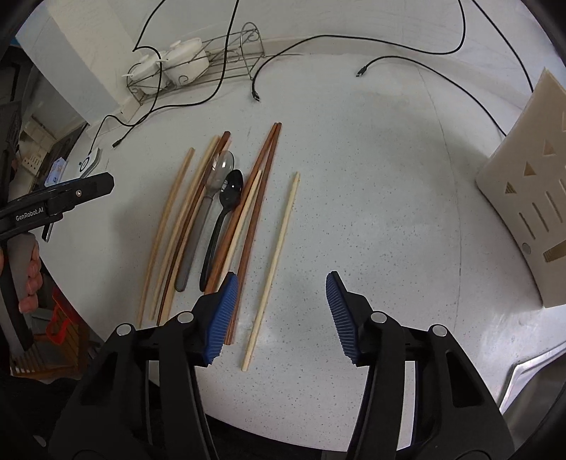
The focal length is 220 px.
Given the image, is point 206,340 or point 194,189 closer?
point 206,340

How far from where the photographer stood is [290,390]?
147mm

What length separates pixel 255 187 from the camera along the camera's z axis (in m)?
0.224

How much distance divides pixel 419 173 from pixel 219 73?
0.396 meters

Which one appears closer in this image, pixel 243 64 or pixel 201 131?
pixel 201 131

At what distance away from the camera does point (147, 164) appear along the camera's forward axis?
0.289 m

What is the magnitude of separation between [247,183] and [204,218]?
59 mm

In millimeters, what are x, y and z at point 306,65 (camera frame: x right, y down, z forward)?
(44, -274, 304)

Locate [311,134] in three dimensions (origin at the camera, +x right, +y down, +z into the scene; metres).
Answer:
(0.035, -0.104, 0.239)

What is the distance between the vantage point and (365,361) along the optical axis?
2.43 inches

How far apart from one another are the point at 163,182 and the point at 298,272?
215 mm

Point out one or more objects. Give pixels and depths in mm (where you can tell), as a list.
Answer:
- white countertop (371,177): 203 mm
- cream utensil holder (531,191)
- reddish-brown chopsticks (255,212): 210 mm

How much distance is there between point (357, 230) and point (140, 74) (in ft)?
1.619

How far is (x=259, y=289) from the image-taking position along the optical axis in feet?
0.612

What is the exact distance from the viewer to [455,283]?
14.8 cm

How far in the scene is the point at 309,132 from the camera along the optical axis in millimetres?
241

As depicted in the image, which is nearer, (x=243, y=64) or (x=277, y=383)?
(x=277, y=383)

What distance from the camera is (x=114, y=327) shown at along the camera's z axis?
0.199 meters
